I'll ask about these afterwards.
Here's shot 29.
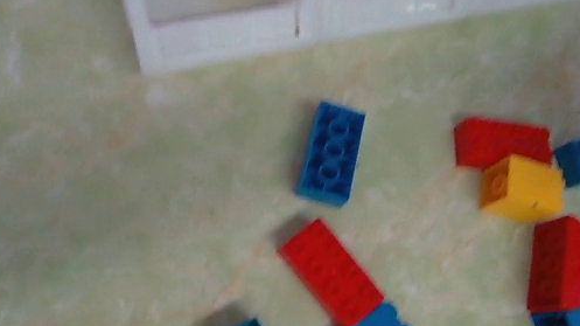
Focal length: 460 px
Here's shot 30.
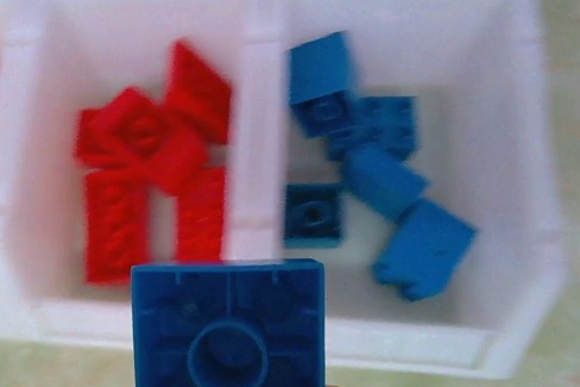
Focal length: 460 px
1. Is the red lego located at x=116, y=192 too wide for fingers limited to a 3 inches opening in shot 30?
no
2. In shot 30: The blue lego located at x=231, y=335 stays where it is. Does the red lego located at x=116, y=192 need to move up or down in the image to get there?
down
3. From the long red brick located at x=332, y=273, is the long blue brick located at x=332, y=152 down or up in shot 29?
up
